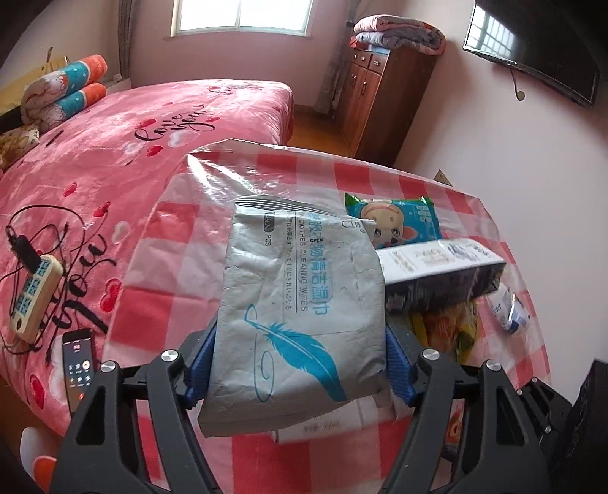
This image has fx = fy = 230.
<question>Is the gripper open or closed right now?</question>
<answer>The gripper is partly open, with its jaws spread around a packet.</answer>
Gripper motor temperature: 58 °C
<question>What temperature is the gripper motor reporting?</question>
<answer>The gripper motor is reporting 58 °C.</answer>
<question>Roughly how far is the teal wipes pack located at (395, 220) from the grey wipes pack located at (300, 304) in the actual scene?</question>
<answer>The actual distance between the teal wipes pack located at (395, 220) and the grey wipes pack located at (300, 304) is close to 0.161 m.</answer>
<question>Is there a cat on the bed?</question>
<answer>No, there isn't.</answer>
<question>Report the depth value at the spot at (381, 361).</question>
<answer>The distance from the camera to the spot at (381, 361) is 0.086 m.</answer>
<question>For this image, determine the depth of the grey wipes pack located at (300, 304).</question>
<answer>The camera sees the grey wipes pack located at (300, 304) at a depth of 0.099 m.</answer>
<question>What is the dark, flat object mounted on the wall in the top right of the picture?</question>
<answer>It is a flat-screen television.</answer>
